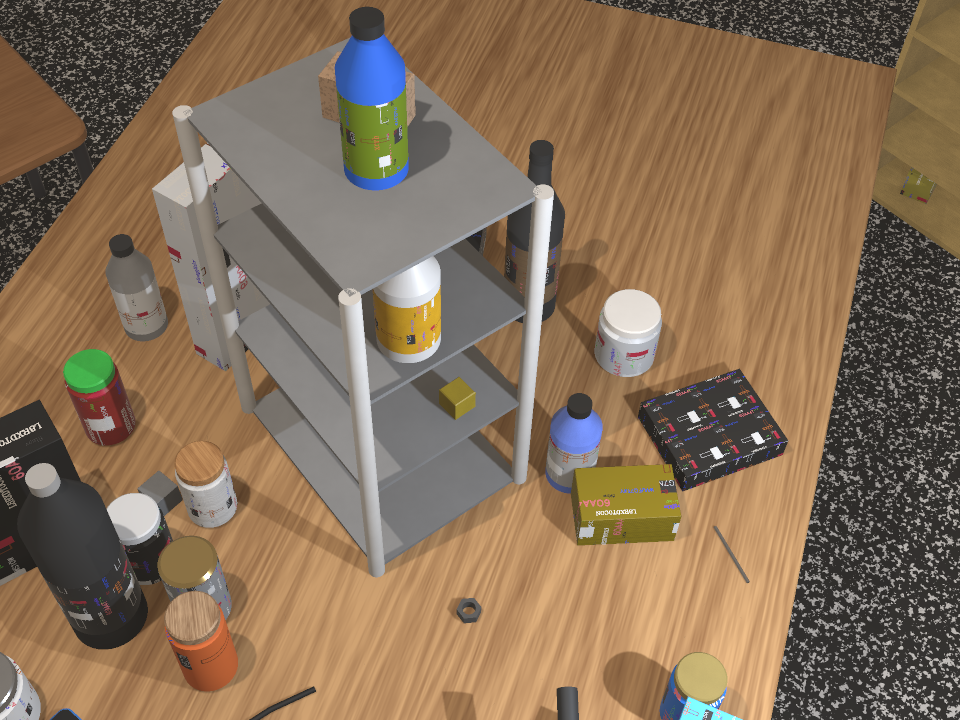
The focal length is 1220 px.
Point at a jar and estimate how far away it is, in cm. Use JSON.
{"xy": [205, 484], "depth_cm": 144.3}
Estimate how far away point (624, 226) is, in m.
1.852
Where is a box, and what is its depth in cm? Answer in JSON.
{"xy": [625, 504], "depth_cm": 148.3}
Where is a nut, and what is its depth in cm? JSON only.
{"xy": [465, 616], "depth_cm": 144.2}
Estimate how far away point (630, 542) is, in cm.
151.9
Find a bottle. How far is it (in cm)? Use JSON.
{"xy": [372, 104], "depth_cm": 107.9}
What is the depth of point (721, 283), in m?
1.786
